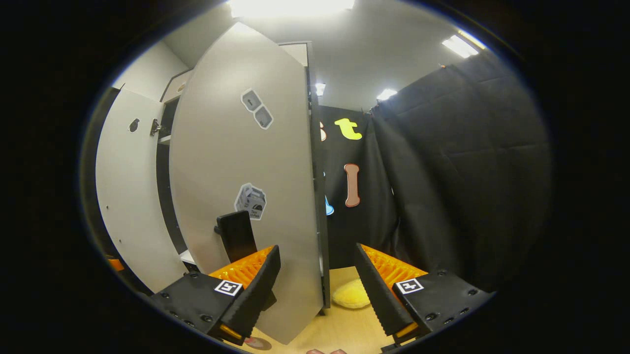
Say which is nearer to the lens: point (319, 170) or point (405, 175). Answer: point (319, 170)
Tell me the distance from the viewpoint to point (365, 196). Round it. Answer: 113 centimetres
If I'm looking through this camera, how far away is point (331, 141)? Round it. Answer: 111 centimetres
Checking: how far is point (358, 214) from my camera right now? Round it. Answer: 107 centimetres
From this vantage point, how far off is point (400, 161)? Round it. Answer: 105 centimetres
